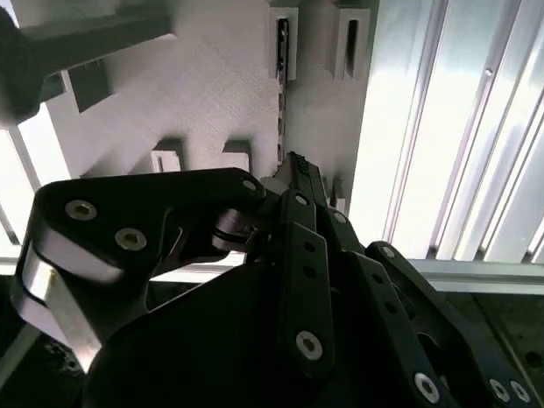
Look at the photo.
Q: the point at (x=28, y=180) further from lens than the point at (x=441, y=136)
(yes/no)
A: yes
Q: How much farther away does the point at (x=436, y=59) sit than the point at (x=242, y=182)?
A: approx. 9.0 cm
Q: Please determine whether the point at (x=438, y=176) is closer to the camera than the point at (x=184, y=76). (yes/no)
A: no
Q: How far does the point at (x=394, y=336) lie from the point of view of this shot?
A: approx. 7.5 cm
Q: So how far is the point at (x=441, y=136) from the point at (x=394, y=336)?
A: approx. 19.2 cm
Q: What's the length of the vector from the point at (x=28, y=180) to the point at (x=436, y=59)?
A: approx. 30.1 cm
